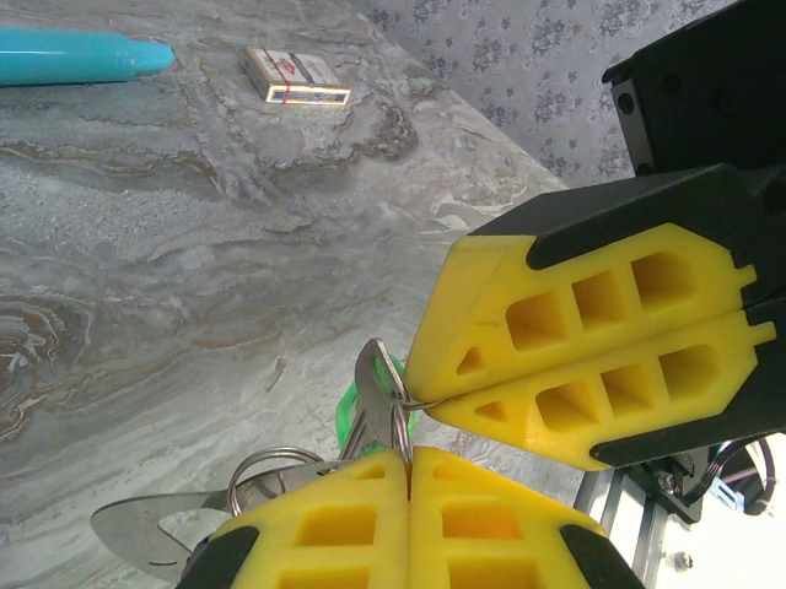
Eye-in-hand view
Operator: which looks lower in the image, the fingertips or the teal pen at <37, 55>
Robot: the fingertips
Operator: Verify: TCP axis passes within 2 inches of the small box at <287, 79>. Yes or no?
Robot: no
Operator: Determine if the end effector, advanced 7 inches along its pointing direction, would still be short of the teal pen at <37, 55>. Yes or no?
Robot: yes
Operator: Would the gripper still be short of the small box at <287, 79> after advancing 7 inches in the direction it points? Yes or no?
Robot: yes
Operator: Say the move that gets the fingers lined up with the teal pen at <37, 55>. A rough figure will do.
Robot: left by 9 inches and up by 3 inches
